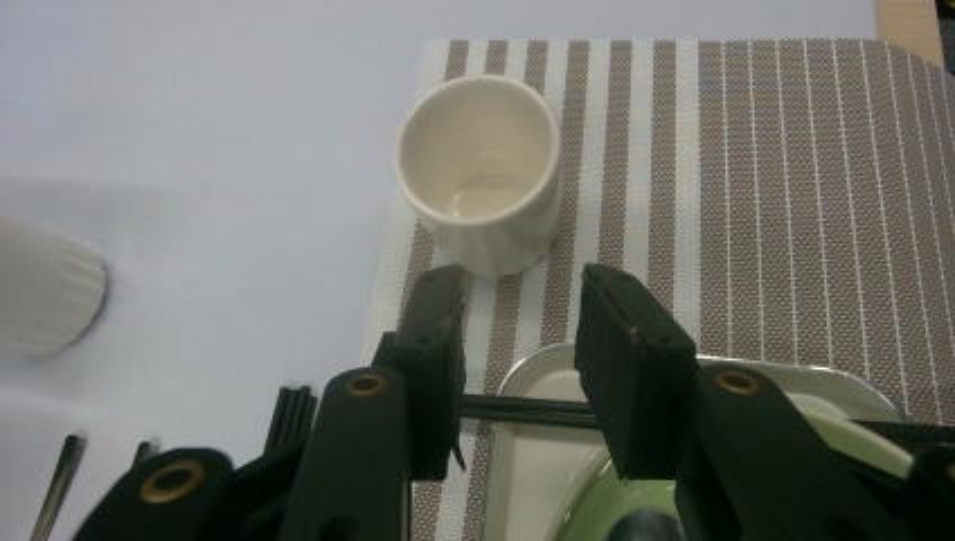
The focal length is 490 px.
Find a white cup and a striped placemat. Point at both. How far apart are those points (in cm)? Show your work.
White cup: at (478, 138), depth ≈ 22.3 cm
Striped placemat: at (757, 174), depth ≈ 22.9 cm
Offset across the image ≈ 13.2 cm
Depth offset = 22.9 - 22.3 = 0.6 cm
Straight-line distance = sqrt(offset across the image^2 + depth offset^2) = sqrt(13.2^2 + 0.6^2) = 13.2 cm
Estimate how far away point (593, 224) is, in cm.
23.4
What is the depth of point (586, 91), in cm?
25.7
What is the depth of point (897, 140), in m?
0.228
